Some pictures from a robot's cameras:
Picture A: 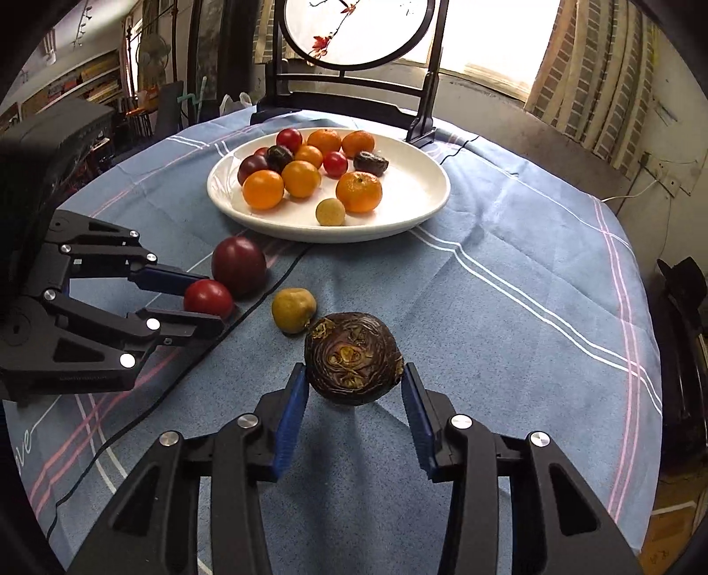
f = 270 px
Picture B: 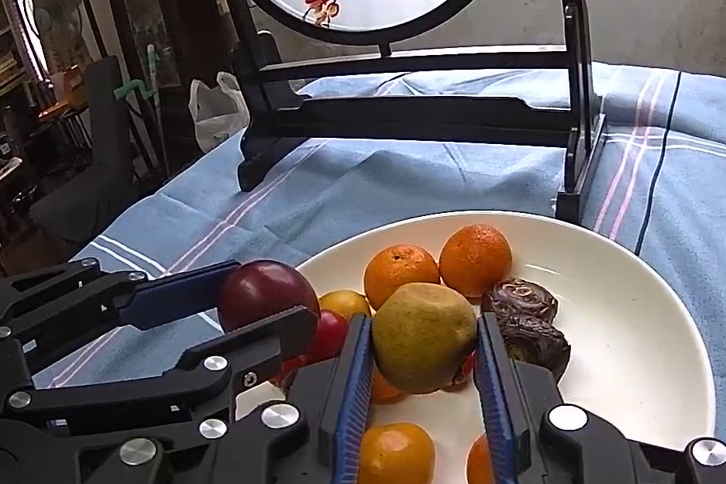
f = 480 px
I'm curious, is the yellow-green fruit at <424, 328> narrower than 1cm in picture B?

no

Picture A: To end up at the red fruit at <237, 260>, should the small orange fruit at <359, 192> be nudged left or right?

left

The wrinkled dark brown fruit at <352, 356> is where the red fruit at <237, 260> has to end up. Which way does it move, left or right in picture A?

right

